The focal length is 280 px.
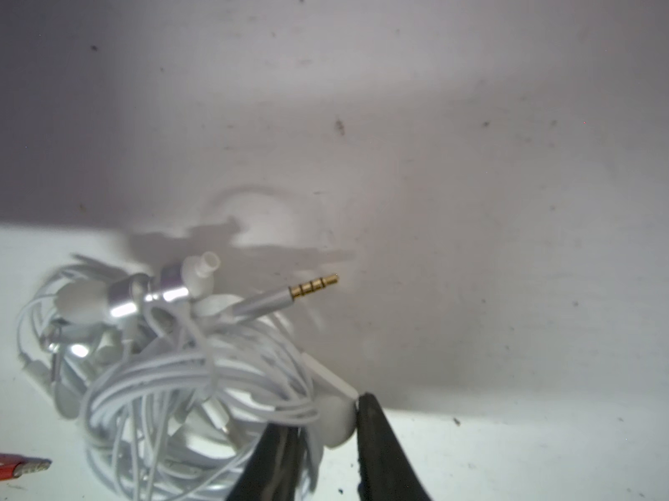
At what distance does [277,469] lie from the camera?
0.064m

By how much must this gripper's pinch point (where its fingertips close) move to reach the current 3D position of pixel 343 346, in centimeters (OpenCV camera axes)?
(0.7, -2.0, -0.1)

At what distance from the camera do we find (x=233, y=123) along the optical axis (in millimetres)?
75

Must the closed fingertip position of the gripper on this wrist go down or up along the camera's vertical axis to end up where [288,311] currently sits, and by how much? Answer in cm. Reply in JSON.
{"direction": "up", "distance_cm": 3.1}

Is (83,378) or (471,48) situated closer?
(471,48)

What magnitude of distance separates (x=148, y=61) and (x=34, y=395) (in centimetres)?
13.3

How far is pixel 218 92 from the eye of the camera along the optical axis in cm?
7.3

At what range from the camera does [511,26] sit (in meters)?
0.066

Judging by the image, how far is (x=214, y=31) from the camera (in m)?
0.069

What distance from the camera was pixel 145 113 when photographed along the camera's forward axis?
0.248 ft

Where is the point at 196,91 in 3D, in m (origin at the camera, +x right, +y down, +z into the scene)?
(-0.037, -0.040, 0.073)

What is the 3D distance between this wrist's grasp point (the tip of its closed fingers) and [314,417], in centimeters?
1.4

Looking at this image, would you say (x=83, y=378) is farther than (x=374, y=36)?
Yes

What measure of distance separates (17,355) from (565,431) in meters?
0.202

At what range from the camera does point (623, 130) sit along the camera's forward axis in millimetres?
71

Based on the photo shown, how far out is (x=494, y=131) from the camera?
0.239 feet

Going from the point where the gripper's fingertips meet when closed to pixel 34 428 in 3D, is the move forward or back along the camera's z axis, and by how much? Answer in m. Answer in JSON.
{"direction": "forward", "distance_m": 0.021}

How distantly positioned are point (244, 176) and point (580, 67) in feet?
0.283

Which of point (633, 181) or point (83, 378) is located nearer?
point (633, 181)

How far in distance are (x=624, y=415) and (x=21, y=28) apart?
207mm

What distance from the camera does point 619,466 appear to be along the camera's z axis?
0.102 meters

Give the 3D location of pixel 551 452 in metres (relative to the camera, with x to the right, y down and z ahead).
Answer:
(0.075, 0.066, 0.102)

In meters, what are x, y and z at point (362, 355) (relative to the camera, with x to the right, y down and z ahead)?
(0.009, 0.033, 0.095)

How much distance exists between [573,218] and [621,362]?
47 mm

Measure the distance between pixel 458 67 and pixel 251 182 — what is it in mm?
59
